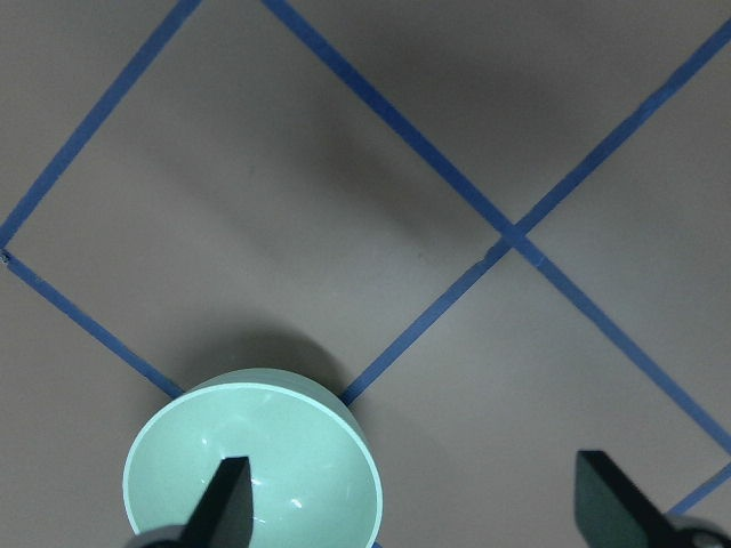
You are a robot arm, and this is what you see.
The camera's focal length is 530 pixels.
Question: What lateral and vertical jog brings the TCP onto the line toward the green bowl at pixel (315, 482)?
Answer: 49 mm to the left and 99 mm down.

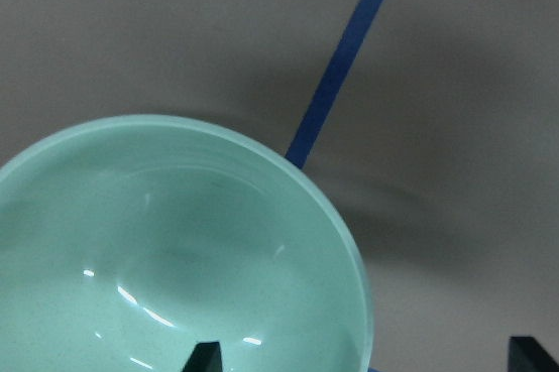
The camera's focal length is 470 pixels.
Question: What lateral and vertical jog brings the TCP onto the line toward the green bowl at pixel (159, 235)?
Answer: 88 mm to the left and 27 mm up.

